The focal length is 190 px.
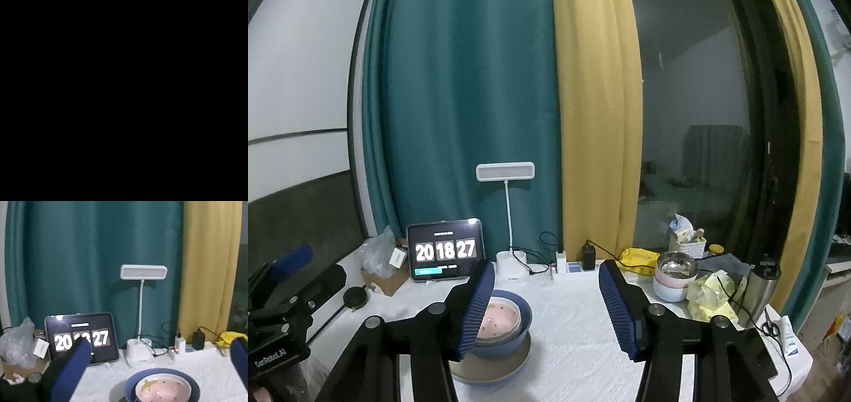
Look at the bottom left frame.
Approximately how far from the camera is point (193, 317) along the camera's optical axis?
27.54 inches

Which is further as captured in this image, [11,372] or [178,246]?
[178,246]

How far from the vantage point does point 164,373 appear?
0.435 metres

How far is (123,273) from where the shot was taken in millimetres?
580

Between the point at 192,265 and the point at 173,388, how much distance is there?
424mm

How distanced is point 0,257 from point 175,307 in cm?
69.0

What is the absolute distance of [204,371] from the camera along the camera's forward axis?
0.582 meters

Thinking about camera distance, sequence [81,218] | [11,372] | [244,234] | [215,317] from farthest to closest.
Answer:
[244,234] > [215,317] > [81,218] > [11,372]

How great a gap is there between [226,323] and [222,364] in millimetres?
195

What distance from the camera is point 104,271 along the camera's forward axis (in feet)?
2.222

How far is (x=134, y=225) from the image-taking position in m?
0.607

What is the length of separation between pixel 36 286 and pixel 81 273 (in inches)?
7.01

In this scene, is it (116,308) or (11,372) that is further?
(116,308)

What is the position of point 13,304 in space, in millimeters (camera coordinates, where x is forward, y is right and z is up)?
(595, -400, -17)

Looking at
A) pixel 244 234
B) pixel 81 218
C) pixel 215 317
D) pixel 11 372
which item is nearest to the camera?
pixel 11 372

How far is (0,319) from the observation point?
561 mm

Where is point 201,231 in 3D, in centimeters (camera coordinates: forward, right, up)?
(57.6, 25.9, 24.1)

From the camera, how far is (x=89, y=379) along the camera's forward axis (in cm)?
56.5

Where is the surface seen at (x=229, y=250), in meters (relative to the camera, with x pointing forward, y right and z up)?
(0.601, 0.386, 0.188)

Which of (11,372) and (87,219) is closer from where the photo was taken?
(11,372)

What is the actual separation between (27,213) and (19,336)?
403 mm

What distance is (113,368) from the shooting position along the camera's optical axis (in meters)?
0.625

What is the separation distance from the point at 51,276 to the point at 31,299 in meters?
0.129
